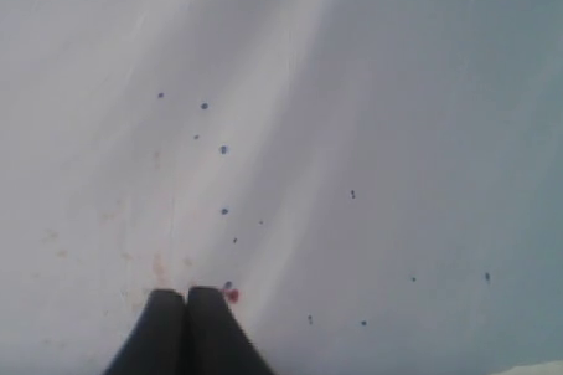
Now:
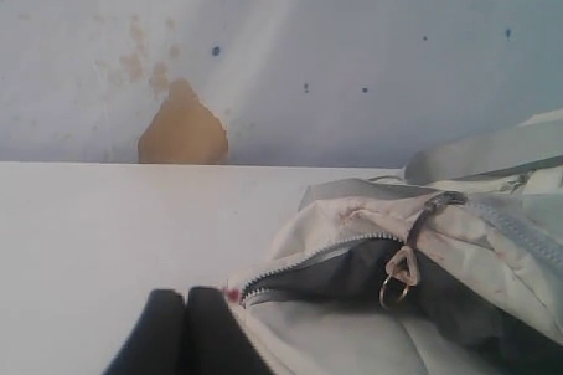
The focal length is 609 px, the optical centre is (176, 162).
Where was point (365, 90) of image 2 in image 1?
[363, 323]
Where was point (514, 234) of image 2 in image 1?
out of view
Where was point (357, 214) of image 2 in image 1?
out of view
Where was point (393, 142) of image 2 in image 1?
[395, 371]
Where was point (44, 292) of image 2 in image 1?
out of view
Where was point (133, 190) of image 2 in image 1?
out of view
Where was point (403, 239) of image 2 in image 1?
out of view
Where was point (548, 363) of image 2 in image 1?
out of view
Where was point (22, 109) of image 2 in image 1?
[53, 333]
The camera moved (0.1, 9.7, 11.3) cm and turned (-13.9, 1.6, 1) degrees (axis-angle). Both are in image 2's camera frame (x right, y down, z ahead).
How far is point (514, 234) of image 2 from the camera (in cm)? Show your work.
Same point in image 1: out of view, so can't triangulate
Depth ≈ 35.3 cm
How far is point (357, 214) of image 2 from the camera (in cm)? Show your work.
Same point in image 1: out of view, so can't triangulate
Depth ≈ 41.7 cm
